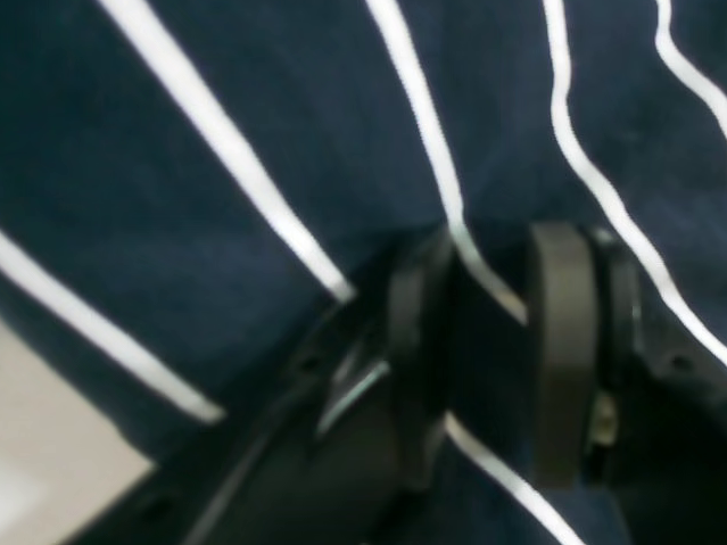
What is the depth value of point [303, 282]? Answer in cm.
Looks like 10.7 cm.
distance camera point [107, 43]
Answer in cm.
It's about 9.5 cm away.
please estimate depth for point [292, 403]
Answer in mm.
It's about 77 mm away.
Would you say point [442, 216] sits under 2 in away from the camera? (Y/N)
N.
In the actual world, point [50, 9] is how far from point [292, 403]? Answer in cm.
Around 6.1 cm, point to point.
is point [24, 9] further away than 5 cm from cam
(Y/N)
Y.
